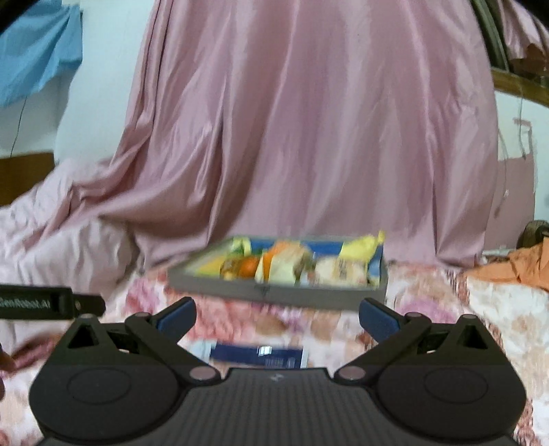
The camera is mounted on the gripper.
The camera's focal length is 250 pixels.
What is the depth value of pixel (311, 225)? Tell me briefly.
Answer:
Approximately 639mm.
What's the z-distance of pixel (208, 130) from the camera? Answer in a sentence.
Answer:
It's about 591mm away.
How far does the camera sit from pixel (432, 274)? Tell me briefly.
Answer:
Somewhere near 381mm.
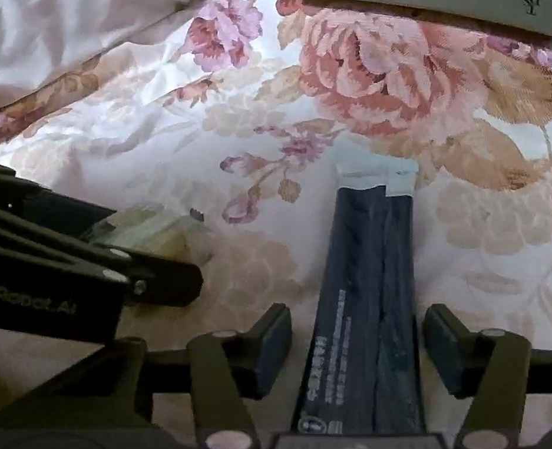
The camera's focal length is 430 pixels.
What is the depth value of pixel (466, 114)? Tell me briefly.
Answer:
Approximately 241mm.
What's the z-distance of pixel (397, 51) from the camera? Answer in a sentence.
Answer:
It's about 264mm away.
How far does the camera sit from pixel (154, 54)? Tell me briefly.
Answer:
Somewhere near 418mm.
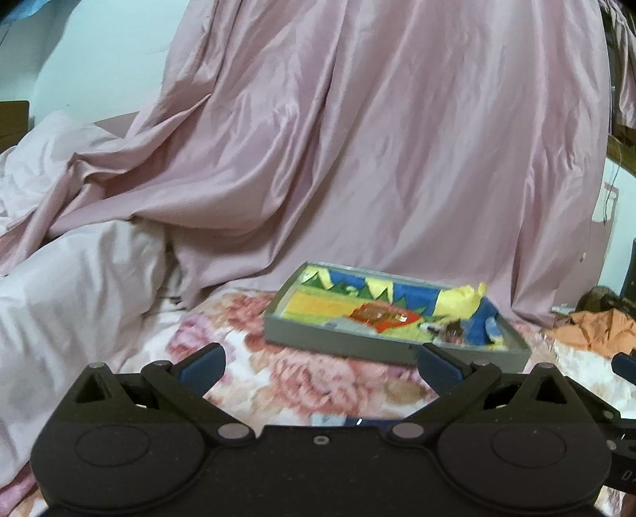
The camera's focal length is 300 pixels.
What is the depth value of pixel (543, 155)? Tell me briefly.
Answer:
Approximately 551mm.
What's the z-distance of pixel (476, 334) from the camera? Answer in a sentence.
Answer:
It's about 412mm away.
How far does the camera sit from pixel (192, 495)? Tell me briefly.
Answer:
Somewhere near 38mm.
